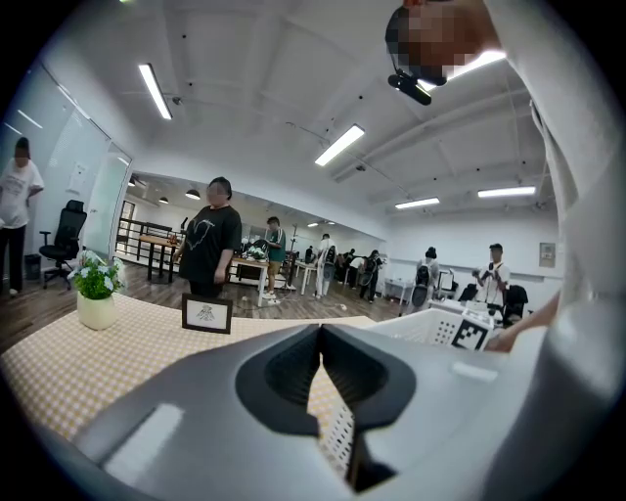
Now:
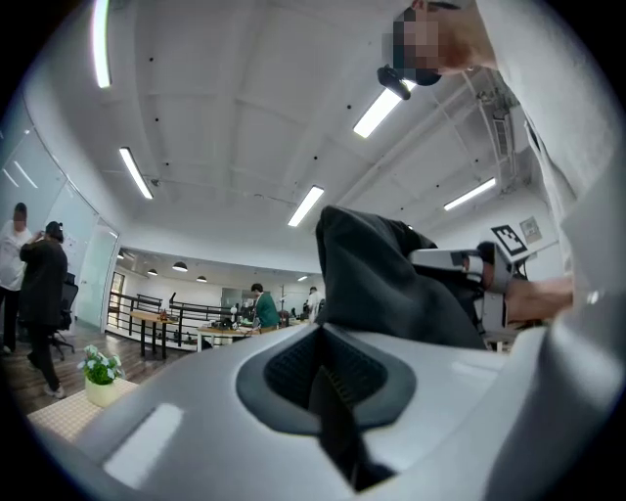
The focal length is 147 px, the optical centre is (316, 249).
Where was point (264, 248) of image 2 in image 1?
[283, 183]
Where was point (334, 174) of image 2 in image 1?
[377, 119]
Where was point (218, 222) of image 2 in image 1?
[239, 150]
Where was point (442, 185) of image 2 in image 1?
[483, 171]
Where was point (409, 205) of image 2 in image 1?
[443, 178]
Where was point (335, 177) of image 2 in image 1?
[379, 122]
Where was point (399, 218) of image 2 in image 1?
[429, 188]
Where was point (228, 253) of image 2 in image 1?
[245, 184]
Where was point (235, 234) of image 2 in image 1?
[255, 164]
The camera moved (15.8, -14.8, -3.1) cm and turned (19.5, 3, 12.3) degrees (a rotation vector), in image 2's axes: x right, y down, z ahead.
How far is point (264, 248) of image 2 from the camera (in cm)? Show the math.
Match in image 1: (283, 183)
Lens distortion: small
With the camera's turn undone = (283, 183) rotated by (-19.5, -3, -12.3) degrees = (270, 245)
Parallax in x = 270 - 264 = 6 px, too small to triangulate
Depth by eye ~ 375.0 cm
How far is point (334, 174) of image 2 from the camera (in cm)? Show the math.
Match in image 1: (377, 119)
Lens distortion: too large to triangulate
Depth by eye ~ 276.5 cm
